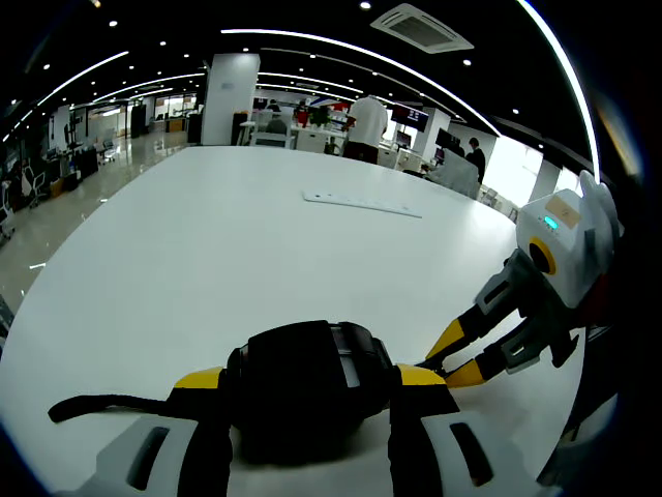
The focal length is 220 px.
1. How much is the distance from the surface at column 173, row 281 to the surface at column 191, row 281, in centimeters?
2.1 centimeters.
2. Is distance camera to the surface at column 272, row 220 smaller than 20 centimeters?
Nope.
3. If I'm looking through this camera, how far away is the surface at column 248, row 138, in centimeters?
304.7 centimeters.
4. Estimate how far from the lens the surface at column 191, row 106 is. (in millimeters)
3803 millimeters.
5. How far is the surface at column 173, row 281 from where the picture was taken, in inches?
7.4 inches.
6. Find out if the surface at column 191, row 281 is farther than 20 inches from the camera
Nope.
